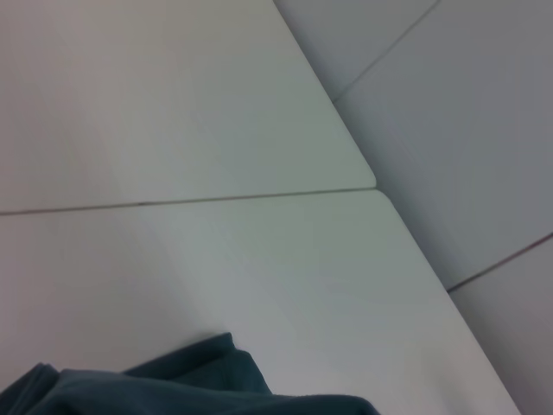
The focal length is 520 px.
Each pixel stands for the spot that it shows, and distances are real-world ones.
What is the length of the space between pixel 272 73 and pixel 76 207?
18.25 inches

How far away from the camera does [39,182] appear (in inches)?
18.06

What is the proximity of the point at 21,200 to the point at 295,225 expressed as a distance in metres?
0.326

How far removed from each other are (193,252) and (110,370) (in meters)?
0.151

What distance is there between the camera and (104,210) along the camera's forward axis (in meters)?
0.486

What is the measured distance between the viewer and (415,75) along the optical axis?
0.827 metres

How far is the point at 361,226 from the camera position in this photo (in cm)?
76.1

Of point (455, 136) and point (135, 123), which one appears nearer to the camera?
point (135, 123)

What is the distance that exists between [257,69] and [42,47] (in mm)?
346

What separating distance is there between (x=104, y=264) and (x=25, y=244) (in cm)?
6.4

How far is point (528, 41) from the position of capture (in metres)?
0.718

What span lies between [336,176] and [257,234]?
23.5 cm

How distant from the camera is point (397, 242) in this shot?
31.51 inches

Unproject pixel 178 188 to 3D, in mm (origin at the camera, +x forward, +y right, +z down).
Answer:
(563, -100, -24)

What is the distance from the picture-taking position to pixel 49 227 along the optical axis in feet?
1.448

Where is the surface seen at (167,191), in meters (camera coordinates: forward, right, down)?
(0.550, -0.109, -0.021)

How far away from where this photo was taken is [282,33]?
3.110ft

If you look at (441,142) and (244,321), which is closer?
(244,321)

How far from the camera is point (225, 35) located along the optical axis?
31.89 inches

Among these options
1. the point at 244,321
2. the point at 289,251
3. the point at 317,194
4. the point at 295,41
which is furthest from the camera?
the point at 295,41

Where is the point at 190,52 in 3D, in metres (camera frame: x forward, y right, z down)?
(0.725, -0.111, -0.218)

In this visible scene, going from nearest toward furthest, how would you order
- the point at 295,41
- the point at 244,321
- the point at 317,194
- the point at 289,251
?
the point at 244,321 < the point at 289,251 < the point at 317,194 < the point at 295,41
